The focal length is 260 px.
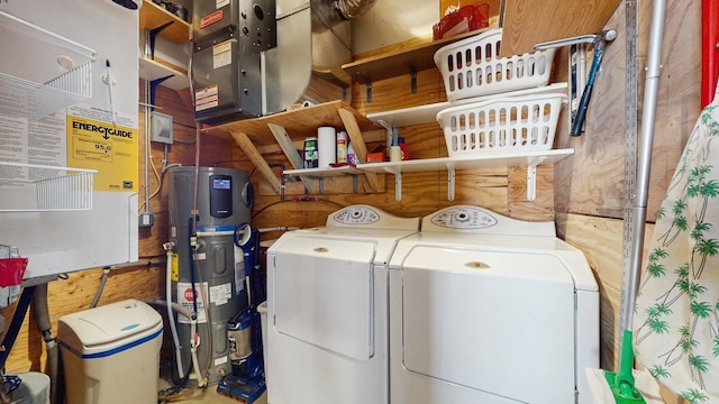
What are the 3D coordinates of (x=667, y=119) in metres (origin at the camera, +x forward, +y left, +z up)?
(0.58, -0.68, 0.18)

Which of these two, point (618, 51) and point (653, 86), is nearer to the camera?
point (653, 86)

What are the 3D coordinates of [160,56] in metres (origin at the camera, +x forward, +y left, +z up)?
(1.91, 1.45, 1.06)

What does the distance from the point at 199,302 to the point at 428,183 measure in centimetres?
180

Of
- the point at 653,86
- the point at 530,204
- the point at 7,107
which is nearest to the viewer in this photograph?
the point at 653,86

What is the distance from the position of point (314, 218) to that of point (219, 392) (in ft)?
4.48

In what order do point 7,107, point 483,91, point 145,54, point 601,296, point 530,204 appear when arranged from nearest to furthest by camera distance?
point 7,107
point 601,296
point 483,91
point 530,204
point 145,54

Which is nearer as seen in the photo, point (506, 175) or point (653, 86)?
point (653, 86)

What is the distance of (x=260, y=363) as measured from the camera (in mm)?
1917

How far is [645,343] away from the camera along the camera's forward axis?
18.7 inches

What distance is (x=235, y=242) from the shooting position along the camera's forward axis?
198 centimetres

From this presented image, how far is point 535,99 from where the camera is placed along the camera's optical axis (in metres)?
1.09

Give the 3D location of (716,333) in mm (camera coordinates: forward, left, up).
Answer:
(359, -489, -181)

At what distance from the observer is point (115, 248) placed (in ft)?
2.94

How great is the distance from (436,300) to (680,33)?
95 cm

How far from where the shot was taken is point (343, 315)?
1.21m

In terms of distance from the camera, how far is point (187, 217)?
73.2 inches

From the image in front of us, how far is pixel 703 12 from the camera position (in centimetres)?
49

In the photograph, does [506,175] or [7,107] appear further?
[506,175]

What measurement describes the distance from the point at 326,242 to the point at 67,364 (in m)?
1.51

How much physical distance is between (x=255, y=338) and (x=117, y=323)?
84 cm

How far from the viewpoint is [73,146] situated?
2.64 feet

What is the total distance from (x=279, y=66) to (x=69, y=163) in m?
1.36
